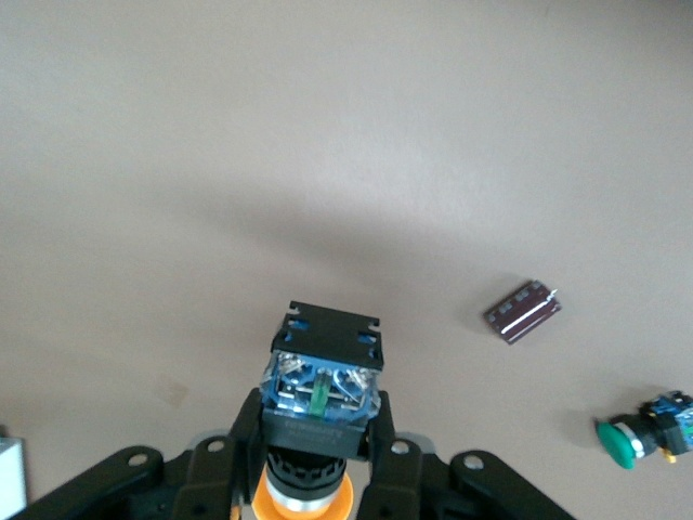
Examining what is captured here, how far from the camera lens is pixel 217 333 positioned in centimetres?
37.4

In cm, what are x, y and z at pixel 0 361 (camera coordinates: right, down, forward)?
(-32.7, 9.3, 38.9)

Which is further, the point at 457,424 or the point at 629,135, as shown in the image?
the point at 457,424

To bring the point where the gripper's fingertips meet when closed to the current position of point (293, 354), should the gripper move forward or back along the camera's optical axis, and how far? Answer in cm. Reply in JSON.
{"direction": "back", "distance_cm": 3.1}

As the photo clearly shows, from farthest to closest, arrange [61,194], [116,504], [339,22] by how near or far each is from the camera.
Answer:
[61,194], [339,22], [116,504]

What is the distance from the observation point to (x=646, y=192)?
33.5cm

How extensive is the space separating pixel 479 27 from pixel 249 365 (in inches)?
13.38

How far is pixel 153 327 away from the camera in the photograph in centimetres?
37.6

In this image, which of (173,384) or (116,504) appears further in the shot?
(173,384)

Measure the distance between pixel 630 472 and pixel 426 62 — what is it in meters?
0.40

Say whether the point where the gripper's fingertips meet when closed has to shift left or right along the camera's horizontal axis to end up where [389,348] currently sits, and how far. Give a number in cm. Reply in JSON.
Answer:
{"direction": "right", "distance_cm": 4.6}

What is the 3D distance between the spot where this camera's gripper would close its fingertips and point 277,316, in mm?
211

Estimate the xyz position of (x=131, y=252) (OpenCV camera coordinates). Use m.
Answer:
(-0.192, -0.008, 0.367)

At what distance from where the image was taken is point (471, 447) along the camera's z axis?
378mm

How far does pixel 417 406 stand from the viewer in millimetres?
374

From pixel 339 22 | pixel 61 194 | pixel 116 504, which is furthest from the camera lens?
pixel 61 194

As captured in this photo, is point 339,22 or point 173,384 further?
point 173,384

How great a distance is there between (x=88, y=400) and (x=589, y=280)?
46.3 centimetres

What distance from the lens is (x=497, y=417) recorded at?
37.2 cm

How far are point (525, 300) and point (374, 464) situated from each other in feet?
0.84

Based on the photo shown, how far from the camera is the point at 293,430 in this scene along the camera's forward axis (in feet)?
0.45

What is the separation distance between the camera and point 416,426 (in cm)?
37.7

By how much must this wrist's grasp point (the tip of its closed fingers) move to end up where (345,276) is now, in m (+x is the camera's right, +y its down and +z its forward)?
(0.008, -0.047, 0.196)

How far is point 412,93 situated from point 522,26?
0.10 meters

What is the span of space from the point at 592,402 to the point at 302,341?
0.34m

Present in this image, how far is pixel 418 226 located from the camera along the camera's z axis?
350 millimetres

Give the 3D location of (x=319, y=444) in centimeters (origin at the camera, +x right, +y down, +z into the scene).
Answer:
(-1.0, 6.1, 13.9)
